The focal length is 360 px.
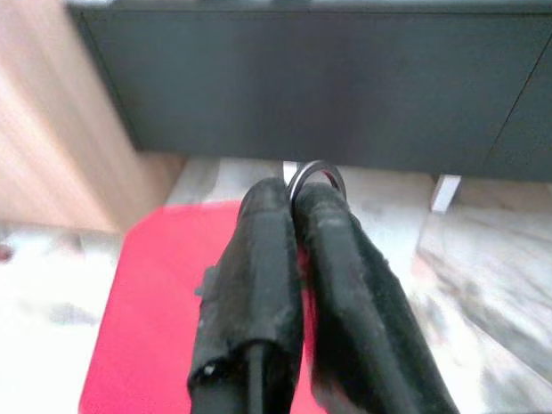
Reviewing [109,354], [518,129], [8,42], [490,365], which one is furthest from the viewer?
[490,365]

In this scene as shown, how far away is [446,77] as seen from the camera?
57.0 centimetres

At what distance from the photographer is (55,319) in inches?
33.50

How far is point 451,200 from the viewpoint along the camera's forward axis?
38.64 inches

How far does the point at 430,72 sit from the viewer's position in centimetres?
56.8

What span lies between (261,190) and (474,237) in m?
0.968

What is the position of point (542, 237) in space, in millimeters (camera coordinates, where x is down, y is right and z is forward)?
(75, 663, 885)

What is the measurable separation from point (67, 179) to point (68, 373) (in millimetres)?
418

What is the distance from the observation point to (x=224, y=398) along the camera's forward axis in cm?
5.9

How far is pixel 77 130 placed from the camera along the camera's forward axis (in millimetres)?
657

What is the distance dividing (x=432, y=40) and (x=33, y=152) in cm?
70.2

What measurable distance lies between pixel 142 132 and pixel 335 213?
78.9 centimetres

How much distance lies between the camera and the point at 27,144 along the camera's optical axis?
2.068 ft

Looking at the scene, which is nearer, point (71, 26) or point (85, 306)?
point (71, 26)

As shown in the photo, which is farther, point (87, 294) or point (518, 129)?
point (87, 294)

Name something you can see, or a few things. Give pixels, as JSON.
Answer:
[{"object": "small metal ring", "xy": [316, 175]}]

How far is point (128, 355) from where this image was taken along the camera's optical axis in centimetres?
31.8

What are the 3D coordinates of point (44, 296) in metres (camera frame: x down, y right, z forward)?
(0.226, -0.582, 0.897)
